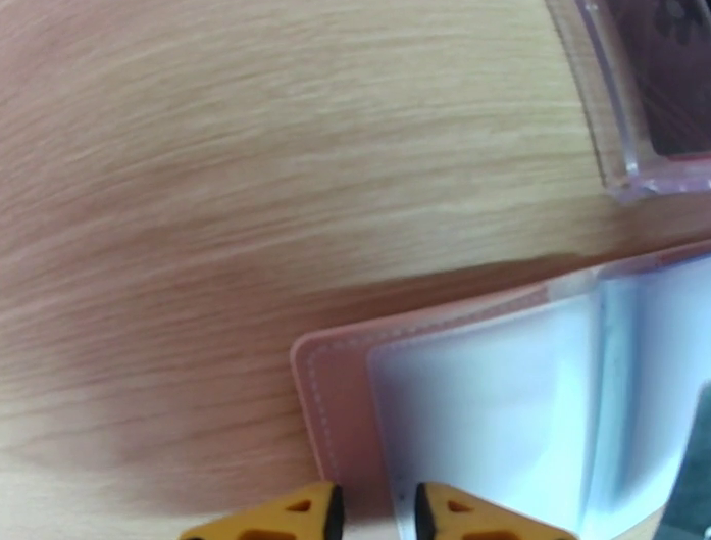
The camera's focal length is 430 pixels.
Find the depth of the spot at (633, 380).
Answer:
The spot at (633, 380) appears at a camera distance of 10.2 centimetres.
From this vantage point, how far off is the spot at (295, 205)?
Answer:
The spot at (295, 205) has a depth from the camera of 8.7 centimetres.
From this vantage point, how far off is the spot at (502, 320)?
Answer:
The distance between the lens and the spot at (502, 320) is 9.6 centimetres.
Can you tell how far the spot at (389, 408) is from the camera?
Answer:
The spot at (389, 408) appears at a camera distance of 9.5 centimetres.
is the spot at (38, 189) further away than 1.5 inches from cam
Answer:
yes
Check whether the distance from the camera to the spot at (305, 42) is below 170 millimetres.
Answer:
yes
